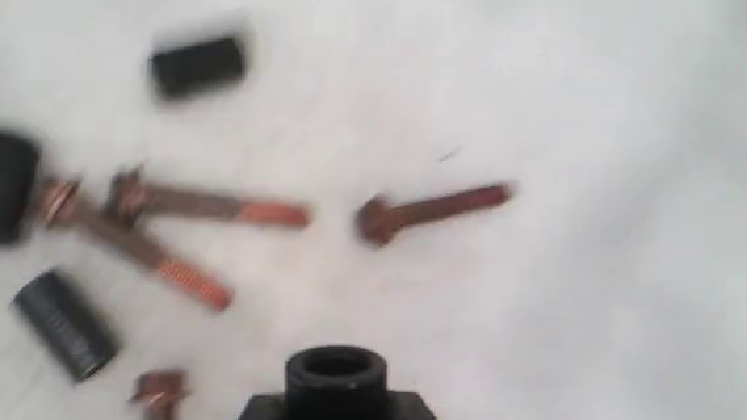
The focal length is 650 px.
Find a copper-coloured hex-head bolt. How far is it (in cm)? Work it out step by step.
Location: (66, 205)
Endpoints: (44, 195), (214, 279)
Size in the image = √((214 − 44)² + (279 − 195)²) = 190 px
Actual size ≈ 6.5 cm
Distance from the camera = focal length × actual size / size in the image = 650 × 6.5 / 190 = 22.2 cm
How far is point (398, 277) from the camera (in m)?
0.27
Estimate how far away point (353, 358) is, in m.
0.11
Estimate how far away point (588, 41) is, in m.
0.33
